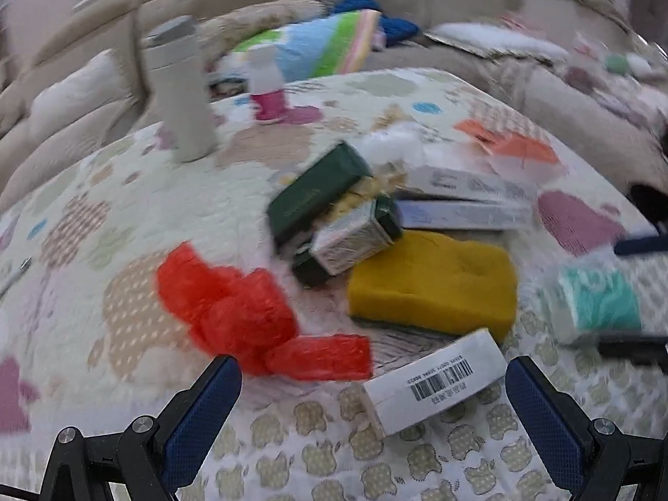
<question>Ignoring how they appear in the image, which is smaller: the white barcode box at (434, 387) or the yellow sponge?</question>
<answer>The white barcode box</answer>
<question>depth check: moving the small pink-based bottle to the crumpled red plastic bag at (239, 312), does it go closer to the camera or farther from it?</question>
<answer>Closer</answer>
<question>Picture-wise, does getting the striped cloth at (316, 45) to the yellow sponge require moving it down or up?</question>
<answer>Down</answer>
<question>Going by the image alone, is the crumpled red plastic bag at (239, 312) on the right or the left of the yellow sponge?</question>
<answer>Left</answer>
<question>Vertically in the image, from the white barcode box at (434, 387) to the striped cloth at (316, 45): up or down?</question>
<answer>Up</answer>
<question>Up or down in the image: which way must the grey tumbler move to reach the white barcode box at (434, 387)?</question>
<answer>Down</answer>
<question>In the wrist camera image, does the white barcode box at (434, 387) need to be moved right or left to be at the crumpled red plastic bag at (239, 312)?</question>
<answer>Left</answer>
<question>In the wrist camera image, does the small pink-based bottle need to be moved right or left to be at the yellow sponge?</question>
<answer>Right</answer>
